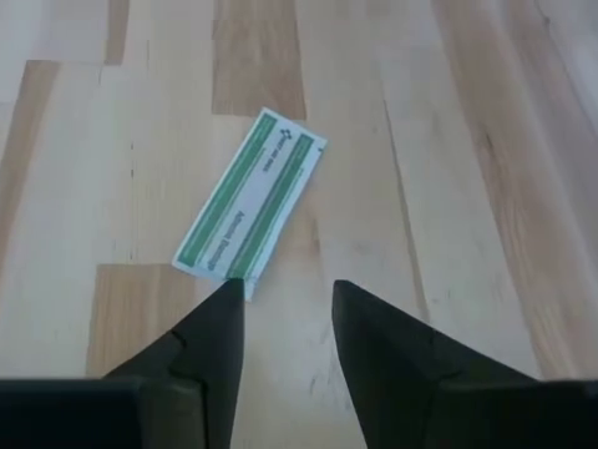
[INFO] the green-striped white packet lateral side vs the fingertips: left
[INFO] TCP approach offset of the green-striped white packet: 3 in
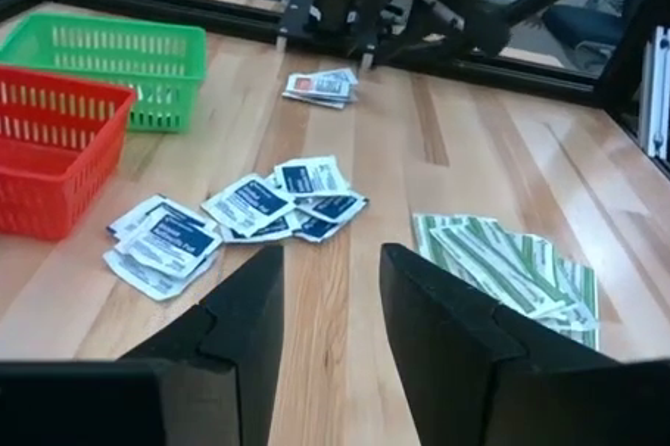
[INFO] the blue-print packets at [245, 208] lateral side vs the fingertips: left
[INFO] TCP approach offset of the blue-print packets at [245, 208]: 8 in
